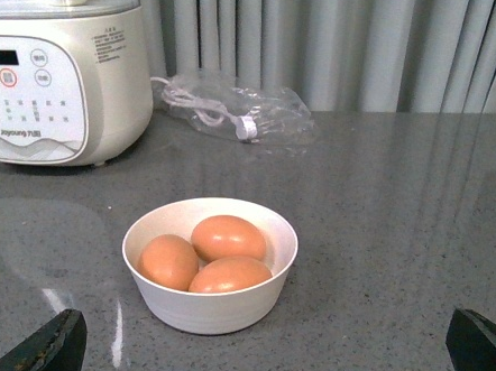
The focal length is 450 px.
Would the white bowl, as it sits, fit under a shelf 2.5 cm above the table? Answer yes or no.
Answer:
No.
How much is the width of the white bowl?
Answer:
~10.9 cm.
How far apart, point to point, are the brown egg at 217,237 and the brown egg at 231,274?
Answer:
~5.3 cm.
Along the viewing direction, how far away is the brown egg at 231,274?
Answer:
~27.8 cm.
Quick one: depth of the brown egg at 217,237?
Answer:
~32.6 cm.
